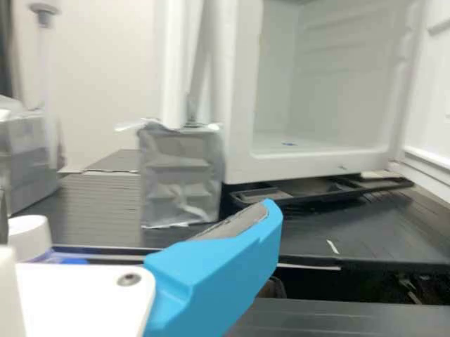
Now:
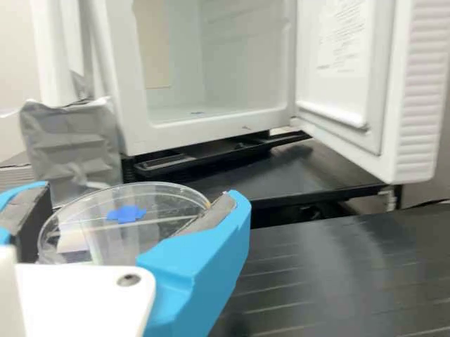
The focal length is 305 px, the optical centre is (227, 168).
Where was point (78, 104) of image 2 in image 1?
[191, 128]
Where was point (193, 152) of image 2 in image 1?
[285, 187]
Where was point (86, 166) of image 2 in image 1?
[187, 189]
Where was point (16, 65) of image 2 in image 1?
[110, 74]
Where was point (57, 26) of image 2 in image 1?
[185, 49]
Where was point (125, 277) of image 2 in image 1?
on the gripper
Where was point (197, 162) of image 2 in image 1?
[292, 200]
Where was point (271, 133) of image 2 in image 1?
[363, 176]
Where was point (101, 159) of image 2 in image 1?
[203, 185]
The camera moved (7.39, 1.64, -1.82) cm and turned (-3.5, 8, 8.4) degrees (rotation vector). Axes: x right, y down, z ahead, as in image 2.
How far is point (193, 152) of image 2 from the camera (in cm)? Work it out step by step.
Match in image 1: (285, 187)
Lens distortion: small
Without the rotation = (285, 187) rotated by (3.5, -8, -8.4) degrees = (243, 163)
Disparity in x = 243 − 193 = 50 px
Pixels from centre = 243 − 227 = 16 px
Depth = (focal length × move right − pixels from centre × move ahead) / disparity = (305 × 7.39 − 16 × (-1.82)) / 50 = (2253.95 − (-29.12)) / 50 = 2283.07 / 50 = 45.7 cm
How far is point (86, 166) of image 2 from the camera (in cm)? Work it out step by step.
Match in image 1: (187, 189)
Lens distortion: small
Without the rotation = (187, 189) rotated by (3.5, -8, -8.4) degrees = (145, 180)
Disparity in x = 145 − 86 = 59 px
Pixels from centre = 145 − 227 = -82 px
Depth = (focal length × move right − pixels from centre × move ahead) / disparity = (305 × 7.39 − (-82) × (-1.82)) / 59 = (2253.95 − 149.24) / 59 = 2104.71 / 59 = 35.7 cm
